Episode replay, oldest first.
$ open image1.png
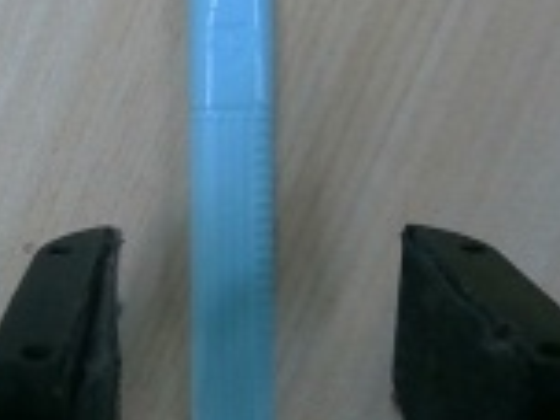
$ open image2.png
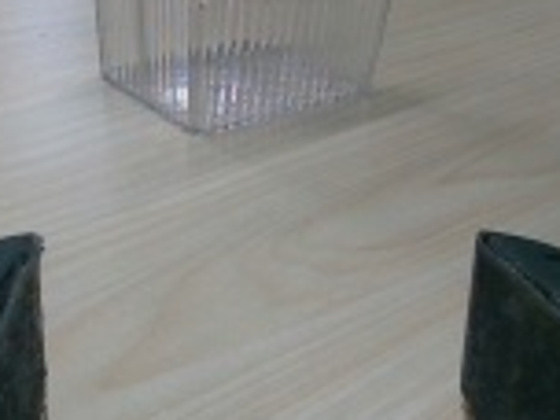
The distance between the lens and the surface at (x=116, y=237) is 24.4 cm.
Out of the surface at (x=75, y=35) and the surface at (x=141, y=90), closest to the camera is the surface at (x=141, y=90).
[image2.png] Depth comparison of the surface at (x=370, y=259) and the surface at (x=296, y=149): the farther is the surface at (x=296, y=149).
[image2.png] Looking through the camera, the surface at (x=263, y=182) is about 28.5 cm away.
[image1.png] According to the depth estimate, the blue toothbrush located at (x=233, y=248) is 12.7 cm from the camera.
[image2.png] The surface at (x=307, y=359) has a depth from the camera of 20.4 cm.
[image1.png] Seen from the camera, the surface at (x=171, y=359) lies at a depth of 13.2 cm.
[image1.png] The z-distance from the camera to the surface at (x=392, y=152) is 13.3 cm.
